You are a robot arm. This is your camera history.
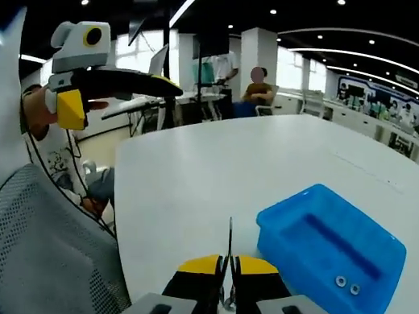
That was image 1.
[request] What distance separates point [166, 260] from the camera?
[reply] In camera coordinates, point [166, 260] has a depth of 167 mm.
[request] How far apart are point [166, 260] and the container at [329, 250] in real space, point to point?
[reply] The straight-line distance between point [166, 260] and the container at [329, 250] is 203 mm.
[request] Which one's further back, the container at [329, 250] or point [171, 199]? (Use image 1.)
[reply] Given the container at [329, 250] and point [171, 199], the farther one from the lens is point [171, 199].
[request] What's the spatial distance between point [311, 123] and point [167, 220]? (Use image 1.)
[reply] Point [311, 123] and point [167, 220] sit about 889 mm from each other.
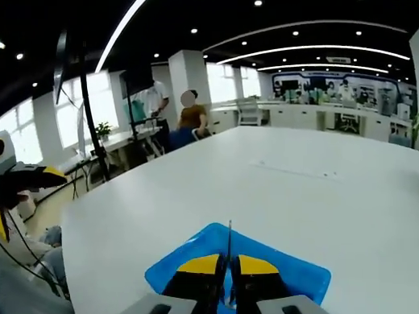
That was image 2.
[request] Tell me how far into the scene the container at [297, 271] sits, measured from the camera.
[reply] The container at [297, 271] has a depth from the camera of 131 mm.
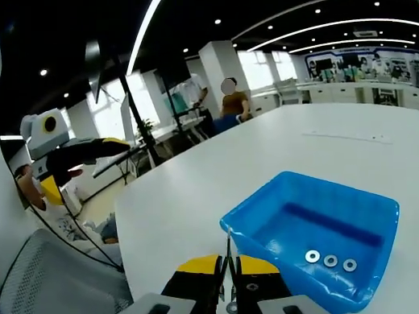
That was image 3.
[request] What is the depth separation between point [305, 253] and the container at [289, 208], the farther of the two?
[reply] With point [305, 253] set to zero depth, the container at [289, 208] sits at 73 mm.
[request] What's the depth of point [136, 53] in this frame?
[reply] Seen from the camera, point [136, 53] lies at a depth of 2728 mm.
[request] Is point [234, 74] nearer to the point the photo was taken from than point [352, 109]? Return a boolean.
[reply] false
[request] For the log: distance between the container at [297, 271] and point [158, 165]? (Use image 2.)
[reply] As the crow flies, the container at [297, 271] to point [158, 165] is 625 mm.
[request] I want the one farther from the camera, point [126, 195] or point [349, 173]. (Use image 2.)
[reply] Of point [126, 195] and point [349, 173], the more remote from the camera is point [126, 195].
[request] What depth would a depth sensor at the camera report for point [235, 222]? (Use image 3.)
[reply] Point [235, 222] has a depth from the camera of 183 mm.
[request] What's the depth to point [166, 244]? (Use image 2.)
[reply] The camera's distance to point [166, 244] comes out to 257 mm.
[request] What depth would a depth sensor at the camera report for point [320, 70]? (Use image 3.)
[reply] Point [320, 70] appears at a camera distance of 4051 mm.
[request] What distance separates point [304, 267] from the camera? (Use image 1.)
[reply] From the look of it, point [304, 267] is 102 mm from the camera.
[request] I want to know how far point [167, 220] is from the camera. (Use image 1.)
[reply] Along the camera's viewing axis, point [167, 220] is 228 mm out.
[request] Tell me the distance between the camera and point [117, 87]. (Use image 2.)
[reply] Seen from the camera, point [117, 87] lies at a depth of 3823 mm.
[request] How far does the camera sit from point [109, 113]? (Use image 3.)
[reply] Point [109, 113] sits 3752 mm from the camera.
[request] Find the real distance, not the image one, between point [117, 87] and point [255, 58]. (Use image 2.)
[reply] Measured in 3D, the distance from point [117, 87] to point [255, 58] is 4527 mm.
